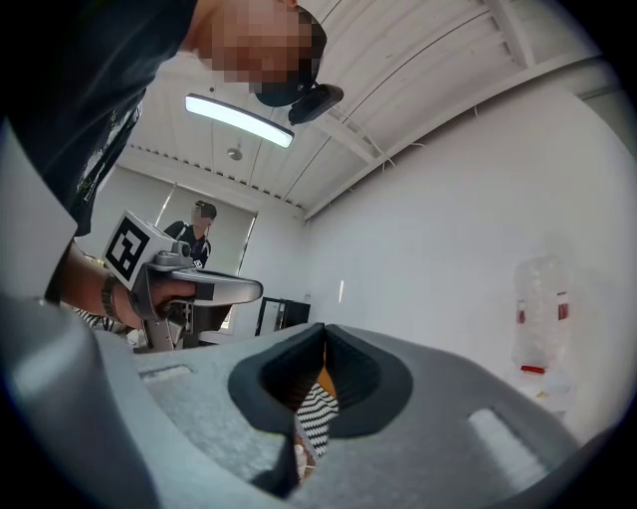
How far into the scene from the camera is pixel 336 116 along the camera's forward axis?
1.326 meters

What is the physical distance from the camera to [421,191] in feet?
3.920

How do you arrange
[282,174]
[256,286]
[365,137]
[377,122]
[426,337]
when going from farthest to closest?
[282,174], [365,137], [377,122], [426,337], [256,286]

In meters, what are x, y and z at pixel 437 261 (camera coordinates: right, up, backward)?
(0.850, -0.070, -0.945)

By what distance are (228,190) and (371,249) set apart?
9.135 ft

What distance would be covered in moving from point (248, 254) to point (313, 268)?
1271 mm

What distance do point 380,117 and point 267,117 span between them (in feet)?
4.294

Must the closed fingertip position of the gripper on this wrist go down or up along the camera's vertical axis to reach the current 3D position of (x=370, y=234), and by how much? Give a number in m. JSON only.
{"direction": "up", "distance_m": 0.263}

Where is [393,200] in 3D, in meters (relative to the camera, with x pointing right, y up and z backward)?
(0.766, 0.563, -1.471)

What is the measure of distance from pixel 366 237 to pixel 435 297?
3.233ft

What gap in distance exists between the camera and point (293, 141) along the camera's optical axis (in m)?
1.700

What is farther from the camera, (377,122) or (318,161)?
(318,161)

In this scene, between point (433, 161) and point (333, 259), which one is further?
point (333, 259)

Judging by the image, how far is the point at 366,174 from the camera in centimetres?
201.4

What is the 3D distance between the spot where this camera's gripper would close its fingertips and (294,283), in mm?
2959

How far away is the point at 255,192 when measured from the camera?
2.740 meters

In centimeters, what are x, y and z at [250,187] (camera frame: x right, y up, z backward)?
(-144.4, 131.1, -269.2)

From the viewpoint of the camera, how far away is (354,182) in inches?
80.19

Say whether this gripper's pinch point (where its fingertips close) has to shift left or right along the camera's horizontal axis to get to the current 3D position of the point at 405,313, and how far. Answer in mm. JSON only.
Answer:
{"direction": "right", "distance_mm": 665}

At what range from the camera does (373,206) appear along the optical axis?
1718mm

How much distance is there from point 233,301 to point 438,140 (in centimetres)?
198.7

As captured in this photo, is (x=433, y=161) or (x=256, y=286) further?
(x=433, y=161)

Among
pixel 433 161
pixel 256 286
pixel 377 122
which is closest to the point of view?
pixel 256 286

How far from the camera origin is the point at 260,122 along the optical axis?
1.124m

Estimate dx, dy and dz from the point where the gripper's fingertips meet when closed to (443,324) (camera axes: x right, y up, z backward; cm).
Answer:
(81.2, -42.7, -67.1)

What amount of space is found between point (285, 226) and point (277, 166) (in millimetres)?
1266

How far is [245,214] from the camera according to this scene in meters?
2.850
